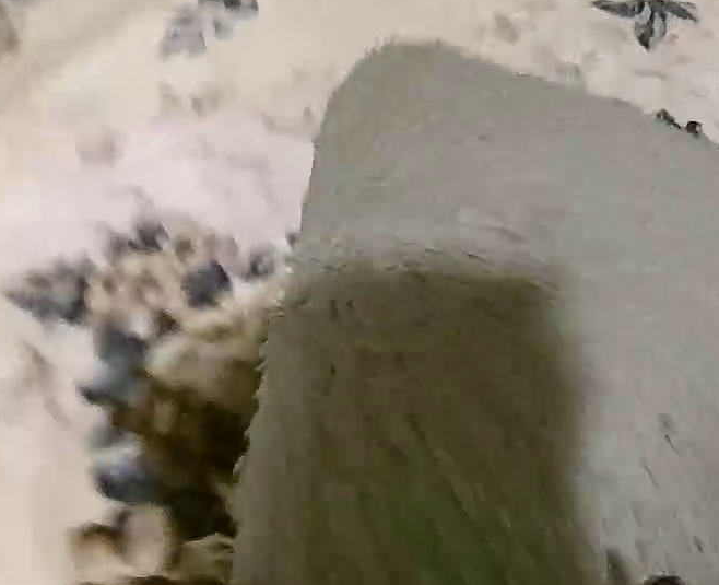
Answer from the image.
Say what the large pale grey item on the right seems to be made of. Soft, fuzzy fabric
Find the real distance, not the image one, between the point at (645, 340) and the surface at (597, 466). 3.9cm
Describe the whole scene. A pale grey, fuzzy-edged item fills much of the right side of the view, with a dark shadow falling across its lower part. Behind it is a cream surface printed with dark blue-grey and brown designs. The image is blurry, especially on the left.
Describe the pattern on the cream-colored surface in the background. It has a floral pattern with dark blue-grey and brownish flowers and leaves.
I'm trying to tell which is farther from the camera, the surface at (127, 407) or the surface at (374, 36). the surface at (374, 36)
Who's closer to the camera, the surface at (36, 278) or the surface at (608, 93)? the surface at (36, 278)
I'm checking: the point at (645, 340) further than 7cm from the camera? yes
